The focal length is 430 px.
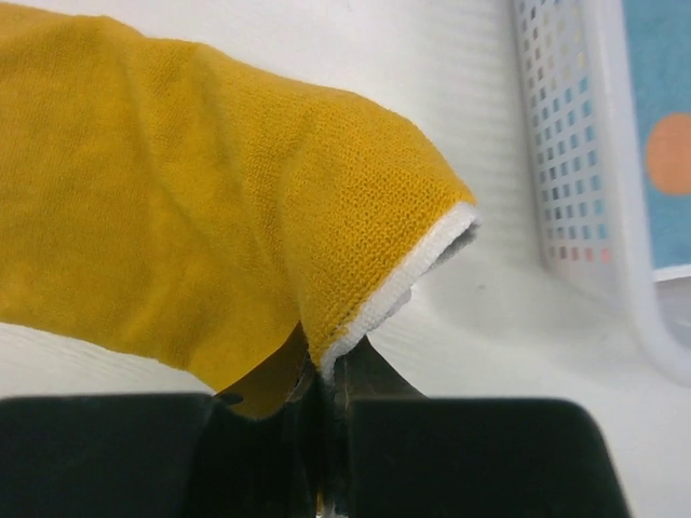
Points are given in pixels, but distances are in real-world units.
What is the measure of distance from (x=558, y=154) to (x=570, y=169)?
15 mm

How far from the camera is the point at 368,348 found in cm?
10.3

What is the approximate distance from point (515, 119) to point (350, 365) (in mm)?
217

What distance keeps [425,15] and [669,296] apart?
202 mm

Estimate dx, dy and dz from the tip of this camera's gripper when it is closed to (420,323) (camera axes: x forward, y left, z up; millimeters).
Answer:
(95, -47, -16)

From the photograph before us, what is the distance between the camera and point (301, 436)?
6.3 centimetres

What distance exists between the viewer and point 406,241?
0.311 ft

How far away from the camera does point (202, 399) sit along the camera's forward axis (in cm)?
3.4

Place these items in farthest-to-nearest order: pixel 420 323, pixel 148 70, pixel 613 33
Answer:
pixel 420 323, pixel 148 70, pixel 613 33

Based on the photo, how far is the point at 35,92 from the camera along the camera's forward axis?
18.6 cm

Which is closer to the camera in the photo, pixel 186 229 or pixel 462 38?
pixel 186 229

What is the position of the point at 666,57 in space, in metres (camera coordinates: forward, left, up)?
(0.224, -0.169, 0.109)

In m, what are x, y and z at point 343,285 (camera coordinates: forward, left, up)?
(0.097, 0.001, -0.005)

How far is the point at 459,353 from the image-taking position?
0.25 metres

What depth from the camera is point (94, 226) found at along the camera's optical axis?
18.9cm

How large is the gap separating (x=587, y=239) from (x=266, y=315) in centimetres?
14.6

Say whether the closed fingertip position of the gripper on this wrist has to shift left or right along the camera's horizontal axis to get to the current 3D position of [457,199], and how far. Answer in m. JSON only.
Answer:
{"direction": "right", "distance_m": 0.030}

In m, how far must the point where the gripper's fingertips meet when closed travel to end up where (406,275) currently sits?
0.06

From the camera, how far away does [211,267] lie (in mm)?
183

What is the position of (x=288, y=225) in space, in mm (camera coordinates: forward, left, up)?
(110, 15, 10)

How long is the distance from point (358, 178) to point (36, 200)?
6.40 inches

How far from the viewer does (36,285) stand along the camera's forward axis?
18.8cm

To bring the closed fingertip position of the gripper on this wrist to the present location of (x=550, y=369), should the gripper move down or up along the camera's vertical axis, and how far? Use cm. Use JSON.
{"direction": "down", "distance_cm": 4.7}

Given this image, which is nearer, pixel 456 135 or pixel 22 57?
pixel 22 57

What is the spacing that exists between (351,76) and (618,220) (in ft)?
0.50

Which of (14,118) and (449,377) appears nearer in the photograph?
(14,118)

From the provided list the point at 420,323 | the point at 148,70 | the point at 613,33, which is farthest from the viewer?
the point at 420,323
